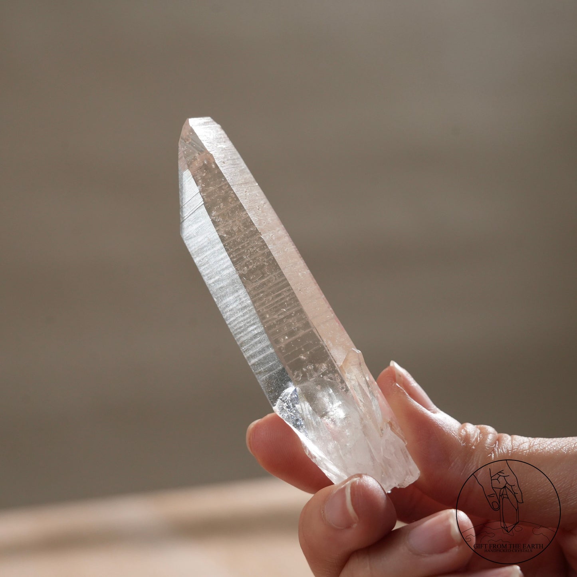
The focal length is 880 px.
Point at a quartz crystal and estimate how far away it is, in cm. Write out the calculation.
Location: (282, 317)
Edge pixels: (181, 135), (386, 490)
Apparent size = √((386 − 181)² + (490 − 135)²) = 410 px
Physical size ≈ 9.8 cm
Distance = focal length × physical size ÷ apparent size = 880 × 9.8 ÷ 410 = 21.0 cm
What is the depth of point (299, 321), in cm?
20.9
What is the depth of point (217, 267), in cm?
21.5
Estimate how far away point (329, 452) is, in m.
0.211
